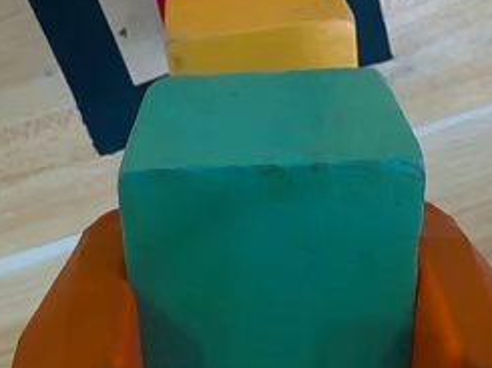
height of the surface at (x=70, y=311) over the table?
About 149 millimeters.
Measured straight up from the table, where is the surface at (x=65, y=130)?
About 0 millimeters.
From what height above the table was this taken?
About 237 millimeters.
